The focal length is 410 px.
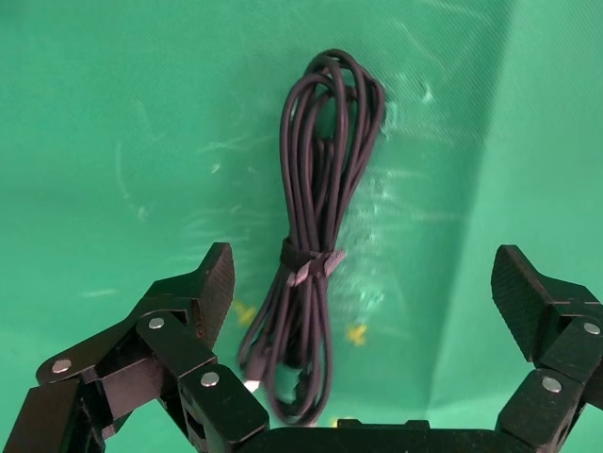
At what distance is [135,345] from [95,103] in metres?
0.16

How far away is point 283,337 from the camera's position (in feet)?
0.71

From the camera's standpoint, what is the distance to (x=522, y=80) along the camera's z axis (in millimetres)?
186

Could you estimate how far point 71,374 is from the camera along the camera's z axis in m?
0.10

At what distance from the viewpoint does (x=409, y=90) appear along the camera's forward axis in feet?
0.64

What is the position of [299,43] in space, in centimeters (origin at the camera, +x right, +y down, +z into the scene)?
(-0.1, -8.8, 20.0)

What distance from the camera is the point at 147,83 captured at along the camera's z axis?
0.709 ft

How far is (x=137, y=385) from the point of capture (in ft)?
0.35

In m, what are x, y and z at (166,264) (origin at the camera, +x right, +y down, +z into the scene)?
(-0.075, 0.021, 0.237)

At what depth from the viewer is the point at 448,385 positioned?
225 mm

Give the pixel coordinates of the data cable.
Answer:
(317, 237)

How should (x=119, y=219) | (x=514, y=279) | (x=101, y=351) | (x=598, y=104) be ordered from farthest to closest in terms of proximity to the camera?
(x=119, y=219) > (x=598, y=104) > (x=514, y=279) > (x=101, y=351)

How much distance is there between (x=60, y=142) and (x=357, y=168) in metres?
0.16

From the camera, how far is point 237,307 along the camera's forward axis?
9.26 inches

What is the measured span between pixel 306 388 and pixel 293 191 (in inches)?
4.03

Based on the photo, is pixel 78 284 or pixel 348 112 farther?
pixel 78 284

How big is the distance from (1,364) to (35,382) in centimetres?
2.3

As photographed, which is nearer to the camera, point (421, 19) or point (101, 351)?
point (101, 351)
